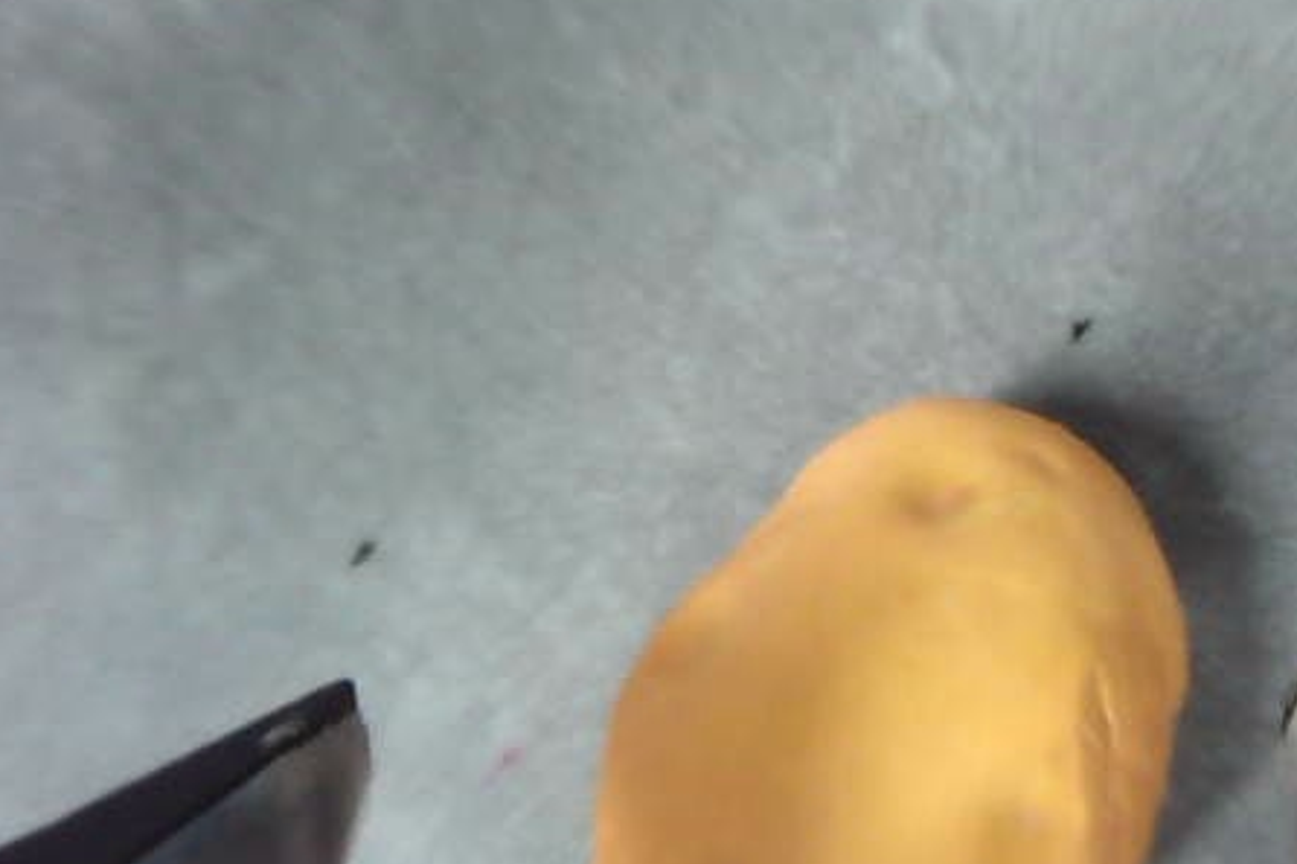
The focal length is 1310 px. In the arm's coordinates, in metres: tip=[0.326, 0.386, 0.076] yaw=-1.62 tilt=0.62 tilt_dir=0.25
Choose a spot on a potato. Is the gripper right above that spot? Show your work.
Potato: at (894, 731)
Where the gripper would land: (842, 719)
Offset right in the image ~ 0.006 m
Offset up in the image ~ -0.001 m
Image right, in the arm's axes = (cos(yaw), sin(yaw)) = (cos(-1.62), sin(-1.62)) = (-0.049, -0.999)
Image up, in the arm's axes = (-sin(yaw), cos(yaw)) = (0.999, -0.049)
Move = offset right * image right + offset up * image up = 0.006 * (-0.049, -0.999) + (-0.001) * (0.999, -0.049) = (-0.001, -0.006) m
New position = tip + move = (0.326, 0.386) + (-0.001, -0.006) = (0.325, 0.380) m
Length of the move = sqrt((-0.001)**2 + (-0.006)**2) = 0.006 m
Lined up (within 0.02 m)? 0.006 < 0.02, so yes
